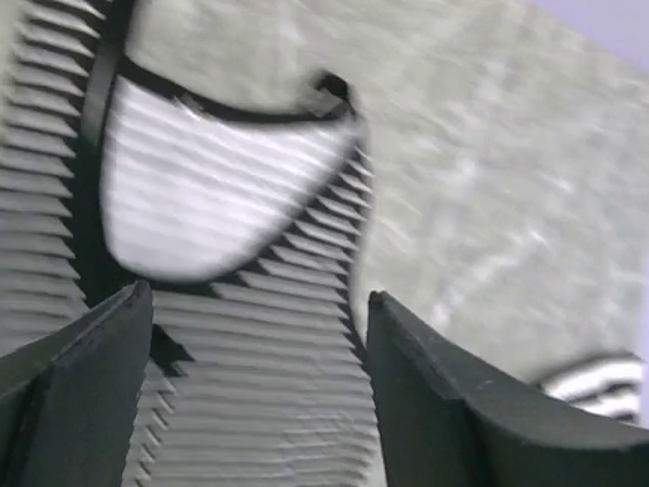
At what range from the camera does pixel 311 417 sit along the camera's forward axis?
39.7 centimetres

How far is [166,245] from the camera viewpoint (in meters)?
0.314

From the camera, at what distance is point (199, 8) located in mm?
310

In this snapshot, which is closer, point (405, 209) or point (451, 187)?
point (405, 209)

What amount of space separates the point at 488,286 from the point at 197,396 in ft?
0.917

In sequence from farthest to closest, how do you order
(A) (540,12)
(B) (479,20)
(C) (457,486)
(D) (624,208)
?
(D) (624,208), (A) (540,12), (B) (479,20), (C) (457,486)

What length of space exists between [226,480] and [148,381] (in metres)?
0.088

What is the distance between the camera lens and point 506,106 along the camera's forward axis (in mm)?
496

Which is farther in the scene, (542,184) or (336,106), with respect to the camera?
(542,184)

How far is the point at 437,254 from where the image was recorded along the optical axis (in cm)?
46.2

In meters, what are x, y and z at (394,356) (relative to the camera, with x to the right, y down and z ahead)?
(0.014, 0.022, 0.118)

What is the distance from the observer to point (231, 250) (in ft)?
1.120

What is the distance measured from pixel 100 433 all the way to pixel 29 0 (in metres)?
0.229

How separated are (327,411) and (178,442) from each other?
0.112 m

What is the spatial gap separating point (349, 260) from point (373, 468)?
0.535 feet

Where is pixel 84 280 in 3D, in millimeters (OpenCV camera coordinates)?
(-122, 19, 287)

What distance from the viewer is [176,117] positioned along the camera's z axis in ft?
1.013

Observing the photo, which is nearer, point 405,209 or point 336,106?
point 336,106

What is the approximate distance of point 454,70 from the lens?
44.9cm

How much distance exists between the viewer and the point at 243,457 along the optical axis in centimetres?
36.5

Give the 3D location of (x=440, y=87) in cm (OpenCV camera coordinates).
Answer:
(8.6, -11.7, 44.2)

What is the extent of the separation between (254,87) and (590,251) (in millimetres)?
430

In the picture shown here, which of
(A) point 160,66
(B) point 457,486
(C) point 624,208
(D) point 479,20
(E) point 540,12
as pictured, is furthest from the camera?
(C) point 624,208
